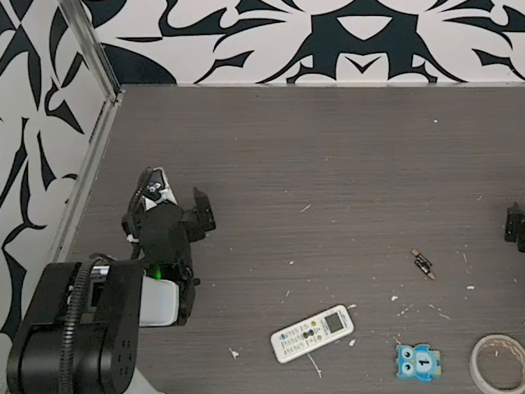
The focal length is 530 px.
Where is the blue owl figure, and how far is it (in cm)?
(422, 361), 82.8 cm
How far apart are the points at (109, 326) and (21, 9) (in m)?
0.716
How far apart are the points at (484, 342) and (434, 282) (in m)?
0.129
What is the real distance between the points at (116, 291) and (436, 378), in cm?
53.4
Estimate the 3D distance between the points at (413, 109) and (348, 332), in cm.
55.7
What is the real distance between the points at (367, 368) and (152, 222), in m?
0.406
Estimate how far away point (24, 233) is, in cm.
93.4
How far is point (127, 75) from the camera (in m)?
1.251
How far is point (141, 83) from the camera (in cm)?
125.9
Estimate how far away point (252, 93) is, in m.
1.223
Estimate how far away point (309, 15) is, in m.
1.132
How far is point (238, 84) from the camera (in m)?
1.259
